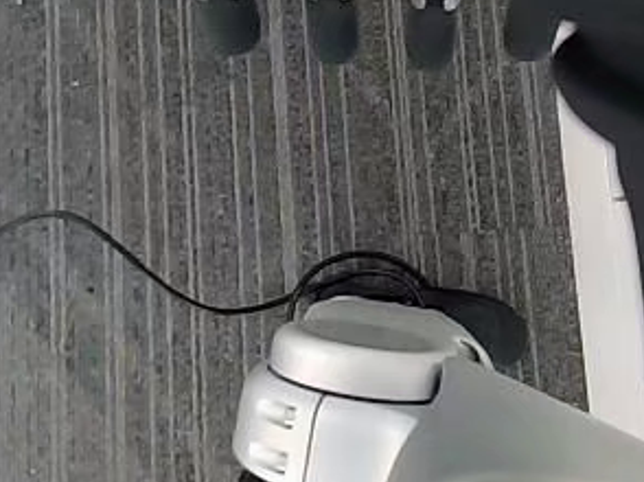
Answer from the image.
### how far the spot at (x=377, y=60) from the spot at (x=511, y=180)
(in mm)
181 millimetres

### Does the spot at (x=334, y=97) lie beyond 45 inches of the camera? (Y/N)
N

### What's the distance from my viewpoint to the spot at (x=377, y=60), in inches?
26.5 inches

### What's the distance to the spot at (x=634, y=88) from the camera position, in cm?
5.9 centimetres

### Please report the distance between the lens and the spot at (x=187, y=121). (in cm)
68.9 centimetres

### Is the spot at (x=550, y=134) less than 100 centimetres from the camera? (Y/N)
Y

